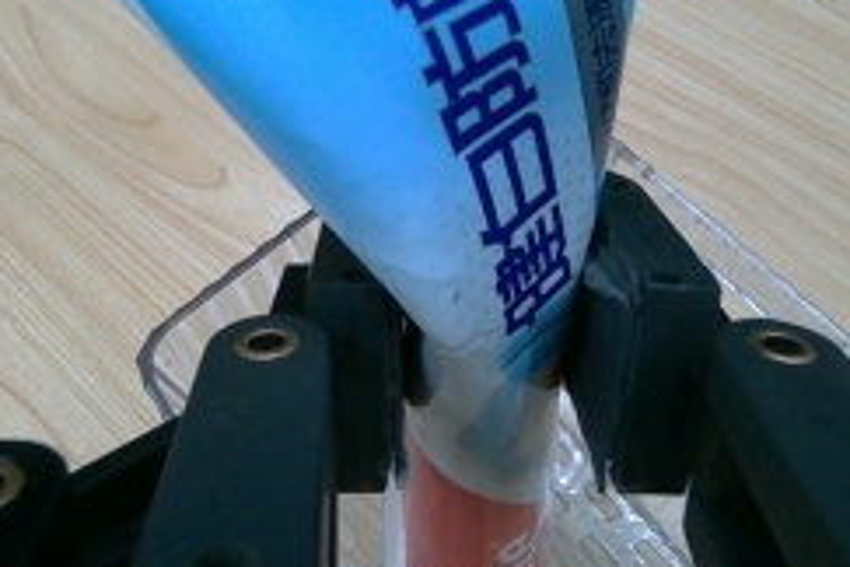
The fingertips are 129 mm off the table.
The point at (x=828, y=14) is 0 mm above the table.
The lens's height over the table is 228 mm.
